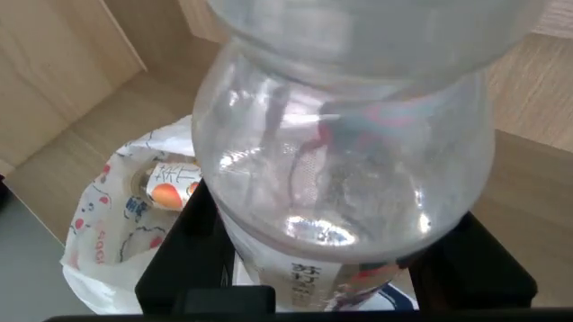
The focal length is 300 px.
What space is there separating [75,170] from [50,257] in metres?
0.861

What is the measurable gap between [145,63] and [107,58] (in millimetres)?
70

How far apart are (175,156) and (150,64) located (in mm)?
350

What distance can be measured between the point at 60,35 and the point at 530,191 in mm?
764

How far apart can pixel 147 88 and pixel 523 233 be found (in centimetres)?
67.6

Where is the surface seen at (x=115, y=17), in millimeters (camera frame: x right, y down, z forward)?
(-320, -269, 540)

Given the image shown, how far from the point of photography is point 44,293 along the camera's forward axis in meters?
1.014

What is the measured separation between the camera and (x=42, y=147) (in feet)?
1.804

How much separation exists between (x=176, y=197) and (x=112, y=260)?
0.104 meters

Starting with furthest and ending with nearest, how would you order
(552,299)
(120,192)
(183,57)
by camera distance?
(183,57)
(120,192)
(552,299)

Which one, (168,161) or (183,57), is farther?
(183,57)

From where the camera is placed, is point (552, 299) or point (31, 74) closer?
point (552, 299)

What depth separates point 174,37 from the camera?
0.647m

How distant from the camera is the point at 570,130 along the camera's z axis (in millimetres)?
365

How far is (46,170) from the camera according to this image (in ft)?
1.680

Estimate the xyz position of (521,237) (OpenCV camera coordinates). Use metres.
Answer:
(0.279, 0.091, 0.346)

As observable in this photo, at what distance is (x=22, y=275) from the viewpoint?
1.060m

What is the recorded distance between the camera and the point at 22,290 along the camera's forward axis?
1.029 meters

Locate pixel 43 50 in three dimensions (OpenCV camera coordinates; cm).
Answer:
(-41.5, -18.8, 49.3)

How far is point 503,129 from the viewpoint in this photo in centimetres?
41.5

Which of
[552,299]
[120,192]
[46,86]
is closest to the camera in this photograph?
[552,299]

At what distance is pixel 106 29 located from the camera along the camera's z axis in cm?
55.0

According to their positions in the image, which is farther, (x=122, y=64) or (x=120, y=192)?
(x=122, y=64)
